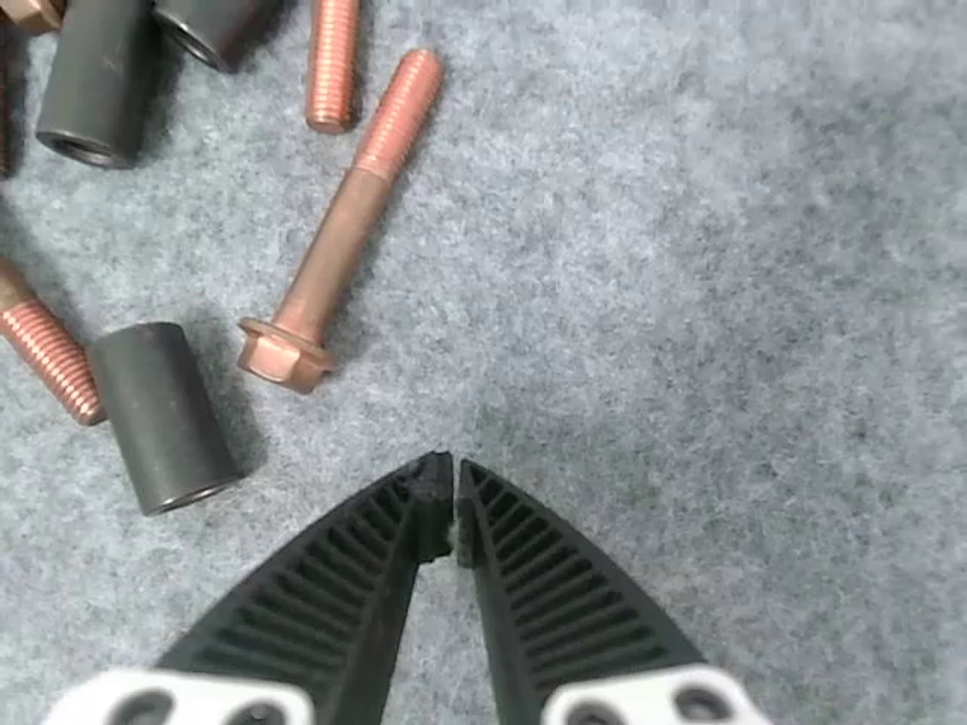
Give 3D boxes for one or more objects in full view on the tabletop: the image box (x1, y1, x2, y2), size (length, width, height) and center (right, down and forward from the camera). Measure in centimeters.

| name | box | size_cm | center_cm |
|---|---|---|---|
| copper flange bolt | [239, 50, 443, 394] | [7.4, 1.6, 1.6] | [-2.6, -3.0, 13.9] |

